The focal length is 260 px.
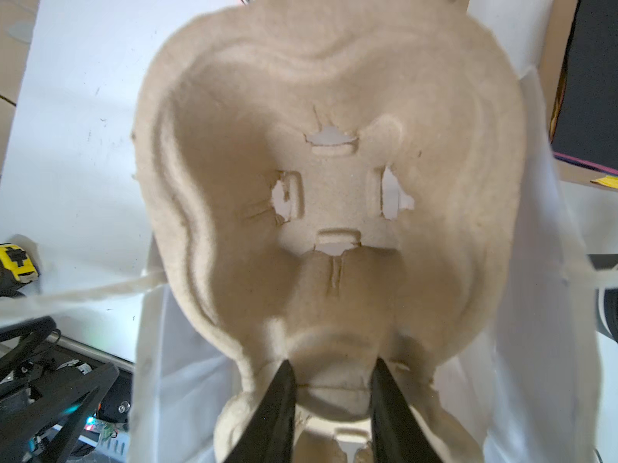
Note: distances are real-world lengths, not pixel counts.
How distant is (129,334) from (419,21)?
19.65 inches

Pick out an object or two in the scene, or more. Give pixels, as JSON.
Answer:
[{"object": "pulp tray", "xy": [331, 193]}]

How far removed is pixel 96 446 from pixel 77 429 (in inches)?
10.39

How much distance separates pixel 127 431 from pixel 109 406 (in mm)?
40

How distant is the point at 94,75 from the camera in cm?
43.6

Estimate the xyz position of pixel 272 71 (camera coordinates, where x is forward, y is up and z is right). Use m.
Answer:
(0.067, 0.039, -0.009)

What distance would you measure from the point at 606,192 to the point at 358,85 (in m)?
0.395

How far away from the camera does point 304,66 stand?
0.064 meters

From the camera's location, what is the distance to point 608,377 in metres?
0.273

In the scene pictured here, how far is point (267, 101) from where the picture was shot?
0.077 m

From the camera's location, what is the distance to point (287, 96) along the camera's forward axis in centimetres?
7.4

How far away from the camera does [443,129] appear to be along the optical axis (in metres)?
0.072

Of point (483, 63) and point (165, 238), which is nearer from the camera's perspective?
point (483, 63)

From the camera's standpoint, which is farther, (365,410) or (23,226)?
(23,226)

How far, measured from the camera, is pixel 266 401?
0.240ft

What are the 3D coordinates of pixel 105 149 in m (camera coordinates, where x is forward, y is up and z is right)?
(0.430, 0.119, -0.311)

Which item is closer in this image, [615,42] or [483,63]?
[483,63]

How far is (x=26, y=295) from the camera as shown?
455 mm
